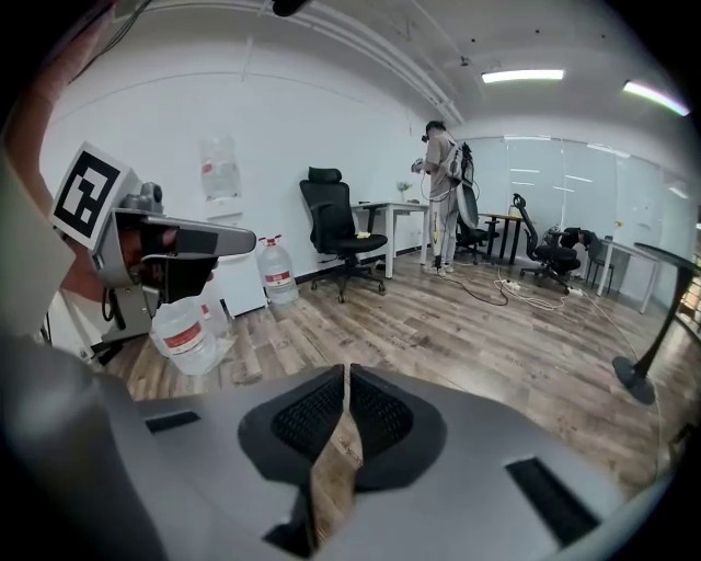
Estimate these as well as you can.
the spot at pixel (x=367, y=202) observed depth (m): 1.83
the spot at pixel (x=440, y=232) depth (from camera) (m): 1.50
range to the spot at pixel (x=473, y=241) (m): 2.04
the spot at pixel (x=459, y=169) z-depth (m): 1.15
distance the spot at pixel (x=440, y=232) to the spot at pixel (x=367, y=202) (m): 0.90
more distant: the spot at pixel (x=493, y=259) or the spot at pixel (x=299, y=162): spot at pixel (x=493, y=259)
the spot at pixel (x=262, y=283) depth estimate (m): 1.25
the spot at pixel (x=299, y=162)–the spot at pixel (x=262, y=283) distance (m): 1.12
